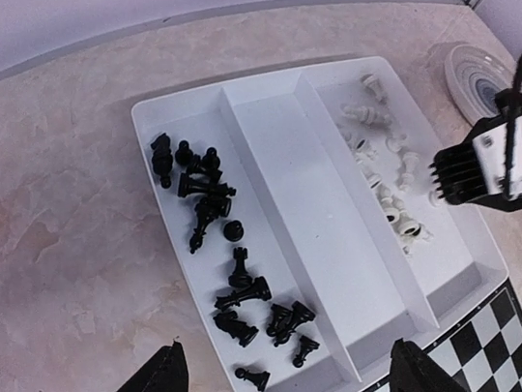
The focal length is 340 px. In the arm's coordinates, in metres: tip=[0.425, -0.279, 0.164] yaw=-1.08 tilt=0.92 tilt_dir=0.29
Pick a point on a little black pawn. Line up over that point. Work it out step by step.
Little black pawn: pixel (253, 378)
Spot straight below the gripper: (235, 351)
Offset right in the image ~ 0.012 m
Offset up in the image ~ -0.020 m
Image right, in the arm's axes = (cos(yaw), sin(yaw)) = (cos(-1.08), sin(-1.08)) = (0.471, -0.882)
Image up, in the arm's axes = (-sin(yaw), cos(yaw)) = (0.882, 0.471)
Move = offset right * image right + offset up * image up = 0.012 * (0.471, -0.882) + (-0.020) * (0.882, 0.471) = (-0.012, -0.020) m
New position = tip + move = (0.425, -0.279) + (-0.012, -0.020) = (0.413, -0.299) m
Distance to move = sqrt((-0.012)**2 + (-0.020)**2) = 0.023 m
Already lined up (within 0.02 m)? 0.023 >= 0.02, so no
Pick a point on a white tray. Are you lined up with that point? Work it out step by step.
White tray: pixel (292, 164)
Spot straight below the gripper: (235, 351)
Offset right in the image ~ 0.046 m
Offset up in the image ~ 0.158 m
Image right, in the arm's axes = (cos(yaw), sin(yaw)) = (cos(-1.08), sin(-1.08)) = (0.471, -0.882)
Image up, in the arm's axes = (-sin(yaw), cos(yaw)) = (0.882, 0.471)
Move = offset right * image right + offset up * image up = 0.046 * (0.471, -0.882) + 0.158 * (0.882, 0.471) = (0.161, 0.034) m
New position = tip + move = (0.425, -0.279) + (0.161, 0.034) = (0.586, -0.245) m
Distance to move = sqrt(0.161**2 + 0.034**2) = 0.165 m
Lined up (within 0.02 m)? 0.165 >= 0.02, so no
